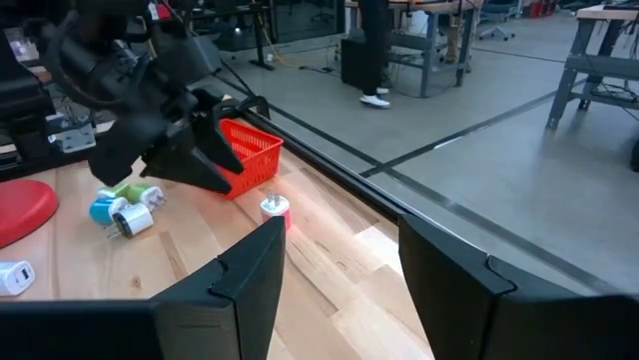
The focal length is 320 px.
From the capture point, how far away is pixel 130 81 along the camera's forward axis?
0.930 ft

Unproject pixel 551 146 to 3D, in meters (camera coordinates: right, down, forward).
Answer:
(1.650, -0.220, 2.270)

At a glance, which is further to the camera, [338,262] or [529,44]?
[529,44]

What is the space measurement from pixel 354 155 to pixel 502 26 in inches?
196.76

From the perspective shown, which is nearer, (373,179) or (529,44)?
(373,179)

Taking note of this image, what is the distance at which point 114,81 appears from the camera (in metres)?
0.281

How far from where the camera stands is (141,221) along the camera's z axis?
39.6 centimetres

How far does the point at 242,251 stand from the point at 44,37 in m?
0.316

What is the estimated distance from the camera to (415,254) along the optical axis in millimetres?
90

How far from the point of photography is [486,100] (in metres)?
3.064

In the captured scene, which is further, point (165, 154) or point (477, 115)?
point (477, 115)

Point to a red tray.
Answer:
[245,150]

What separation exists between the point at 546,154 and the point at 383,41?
1715 mm

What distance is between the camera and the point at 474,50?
4712 millimetres

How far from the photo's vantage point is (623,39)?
2.376m

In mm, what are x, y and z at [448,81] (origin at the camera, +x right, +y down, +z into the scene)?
(1442, -1054, 3555)

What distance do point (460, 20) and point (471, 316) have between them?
150.11 inches

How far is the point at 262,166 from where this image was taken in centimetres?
46.8
